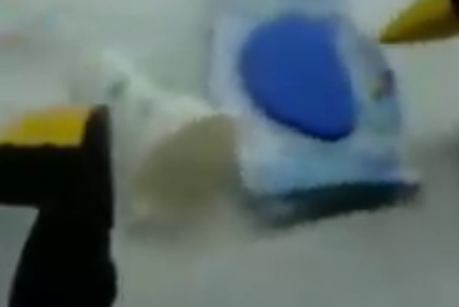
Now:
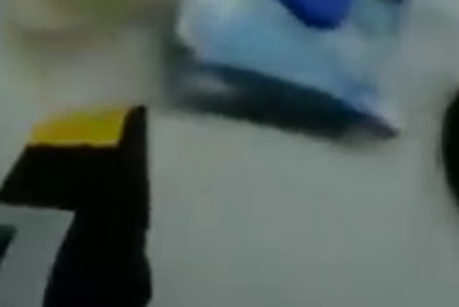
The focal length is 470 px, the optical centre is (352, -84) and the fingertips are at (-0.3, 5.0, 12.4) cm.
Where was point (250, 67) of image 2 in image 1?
[300, 186]
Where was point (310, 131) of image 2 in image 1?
[361, 208]
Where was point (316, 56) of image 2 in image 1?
[343, 159]
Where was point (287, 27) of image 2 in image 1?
[314, 149]
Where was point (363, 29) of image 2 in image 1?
[372, 126]
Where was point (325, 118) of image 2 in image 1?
[368, 195]
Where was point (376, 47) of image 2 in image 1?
[386, 133]
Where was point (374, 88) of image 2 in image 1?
[396, 162]
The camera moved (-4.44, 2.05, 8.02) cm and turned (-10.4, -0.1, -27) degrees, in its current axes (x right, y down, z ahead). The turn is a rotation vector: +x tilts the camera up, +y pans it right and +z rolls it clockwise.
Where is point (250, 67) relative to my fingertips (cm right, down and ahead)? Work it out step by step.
Match in image 1: (300, 186)
Lens distortion: too large to triangulate
Depth: about 17.2 cm
Right of the camera: about -3.9 cm
Down from the camera: about 5.8 cm
Offset = (right, down, depth) - fingertips = (-3.9, 5.8, 17.2) - (-0.3, 5.0, 12.4) = (-3.6, 0.8, 4.8) cm
Is that point where the fingertips would close? no
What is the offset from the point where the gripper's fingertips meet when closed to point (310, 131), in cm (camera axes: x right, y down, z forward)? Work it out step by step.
Match in image 1: (361, 208)
Lens distortion: too large to triangulate
Depth: about 18.5 cm
Right of the camera: about -1.8 cm
Down from the camera: about 9.2 cm
Offset = (right, down, depth) - fingertips = (-1.8, 9.2, 18.5) - (-0.3, 5.0, 12.4) = (-1.5, 4.2, 6.1) cm
Is that point where the fingertips would close? no
